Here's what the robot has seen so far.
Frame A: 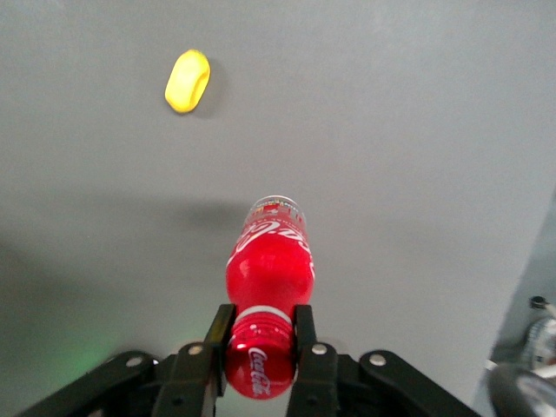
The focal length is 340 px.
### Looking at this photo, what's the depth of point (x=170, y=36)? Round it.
18 in

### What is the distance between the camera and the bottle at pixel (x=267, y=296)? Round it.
6 in

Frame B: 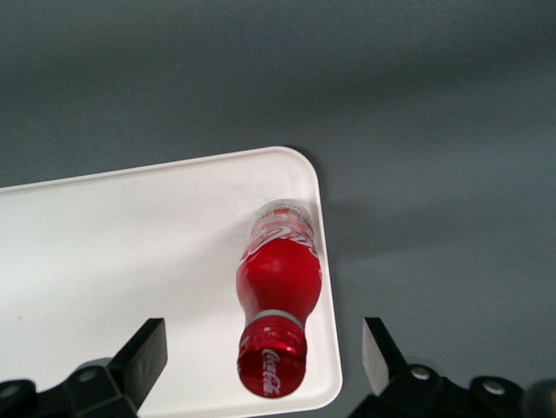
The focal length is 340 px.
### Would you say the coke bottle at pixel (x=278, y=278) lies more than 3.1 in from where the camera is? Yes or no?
Yes

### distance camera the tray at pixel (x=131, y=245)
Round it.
12 in

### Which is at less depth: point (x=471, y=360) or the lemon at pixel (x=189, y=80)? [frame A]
The lemon at pixel (x=189, y=80)

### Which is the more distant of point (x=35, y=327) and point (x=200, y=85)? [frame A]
Point (x=35, y=327)

